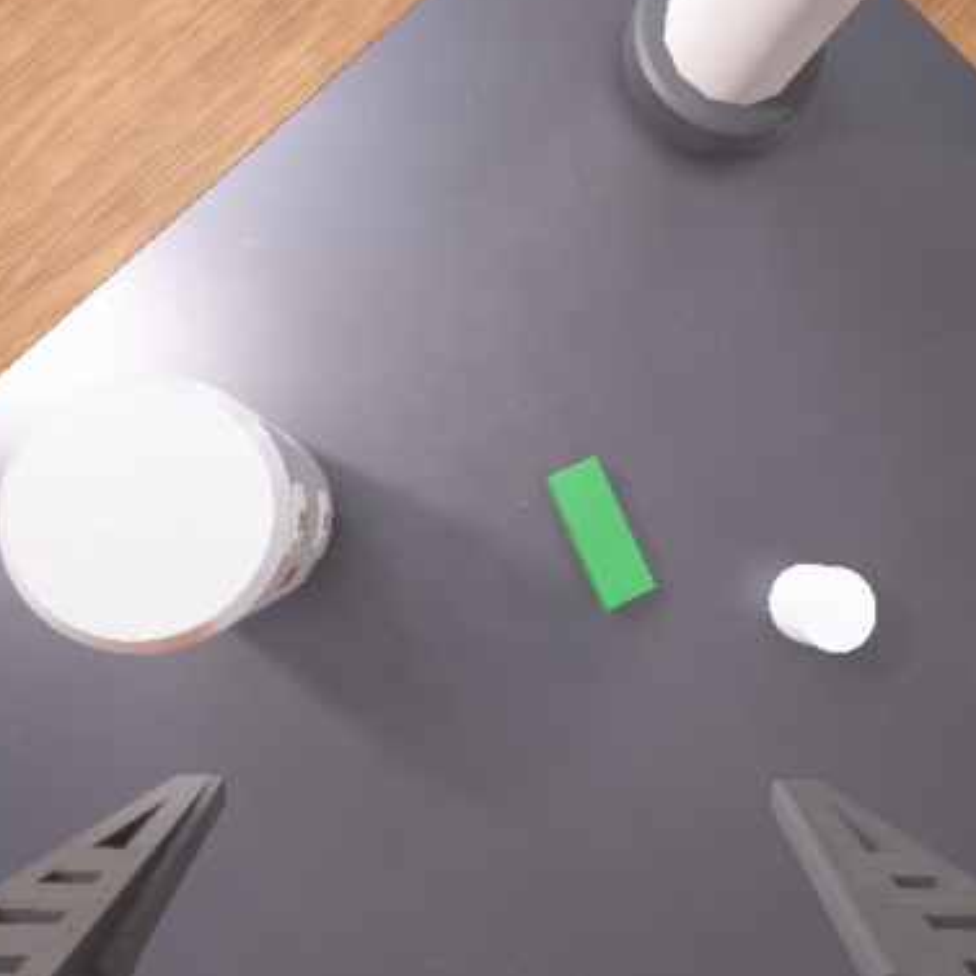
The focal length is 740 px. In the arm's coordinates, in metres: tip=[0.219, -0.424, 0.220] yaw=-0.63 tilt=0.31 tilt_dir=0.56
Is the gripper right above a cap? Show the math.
Cap: pixel (824, 607)
Spot straight below the gripper: (441, 612)
Offset right in the picture ≈ 0.155 m
Offset up in the picture ≈ 0.006 m
Picture right, in the arm's axes = (cos(yaw), sin(yaw)) = (cos(-0.63), sin(-0.63)) = (0.808, -0.589)
Picture up, in the arm's axes = (-sin(yaw), cos(yaw)) = (0.589, 0.808)
Move = offset right · picture right + offset up · picture up = 0.155 · (0.808, -0.589) + 0.006 · (0.589, 0.808) = (0.129, -0.086) m
New position = tip + move = (0.219, -0.424) + (0.129, -0.086) = (0.348, -0.510) m
Distance to move = √(0.129² + (-0.086)²) = 0.155 m
Lined up (within 0.02 m)? 0.155 ≥ 0.02, so no
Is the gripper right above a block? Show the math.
Block: pixel (599, 534)
Spot straight below the gripper: (441, 612)
Offset right in the picture ≈ 0.064 m
Offset up in the picture ≈ 0.033 m
Picture right, in the arm's axes = (cos(yaw), sin(yaw)) = (cos(-0.63), sin(-0.63)) = (0.808, -0.589)
Picture up, in the arm's axes = (-sin(yaw), cos(yaw)) = (0.589, 0.808)
Move = offset right · picture right + offset up · picture up = 0.064 · (0.808, -0.589) + 0.033 · (0.589, 0.808) = (0.071, -0.011) m
New position = tip + move = (0.219, -0.424) + (0.071, -0.011) = (0.290, -0.435) m
Distance to move = √(0.071² + (-0.011)²) = 0.072 m
Lined up (within 0.02 m)? 0.072 ≥ 0.02, so no
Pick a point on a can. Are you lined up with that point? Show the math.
Can: pixel (159, 513)
Spot straight below the gripper: (441, 612)
Offset right in the picture ≈ -0.078 m
Offset up in the picture ≈ 0.039 m
Picture right, in the arm's axes = (cos(yaw), sin(yaw)) = (cos(-0.63), sin(-0.63)) = (0.808, -0.589)
Picture up, in the arm's axes = (-sin(yaw), cos(yaw)) = (0.589, 0.808)
Move = offset right · picture right + offset up · picture up = -0.078 · (0.808, -0.589) + 0.039 · (0.589, 0.808) = (-0.040, 0.077) m
New position = tip + move = (0.219, -0.424) + (-0.040, 0.077) = (0.179, -0.347) m
Distance to move = √((-0.040)² + 0.077²) = 0.087 m
Lined up (within 0.02 m)? 0.087 ≥ 0.02, so no
